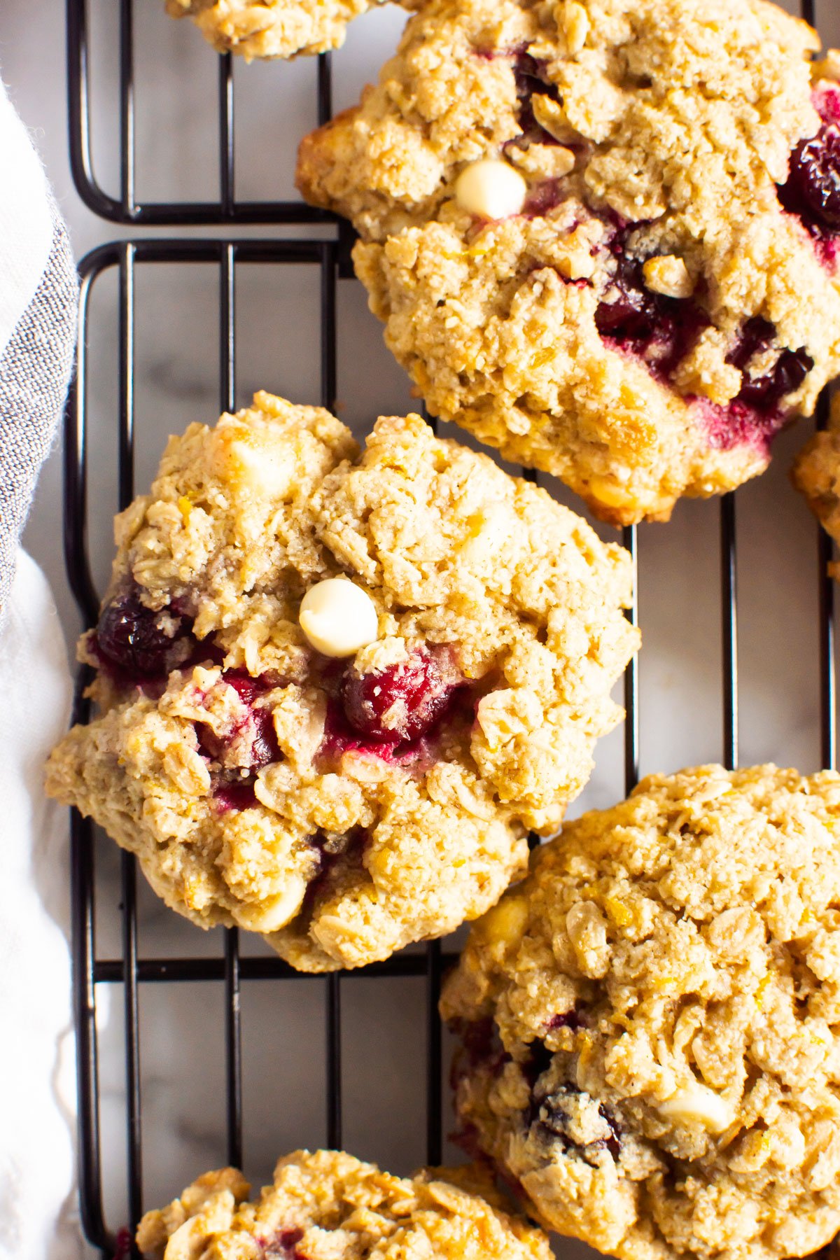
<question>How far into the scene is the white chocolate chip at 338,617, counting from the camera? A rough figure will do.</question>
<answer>0.21 m.</answer>
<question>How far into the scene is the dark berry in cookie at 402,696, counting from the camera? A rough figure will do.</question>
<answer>0.21 m.</answer>
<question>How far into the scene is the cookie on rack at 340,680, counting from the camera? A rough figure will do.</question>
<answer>0.21 m.</answer>
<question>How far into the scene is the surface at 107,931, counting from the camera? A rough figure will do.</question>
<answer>0.25 m.</answer>
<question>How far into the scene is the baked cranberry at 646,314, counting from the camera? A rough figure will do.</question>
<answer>0.22 m.</answer>
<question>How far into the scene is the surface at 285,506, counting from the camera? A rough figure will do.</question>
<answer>0.21 m.</answer>
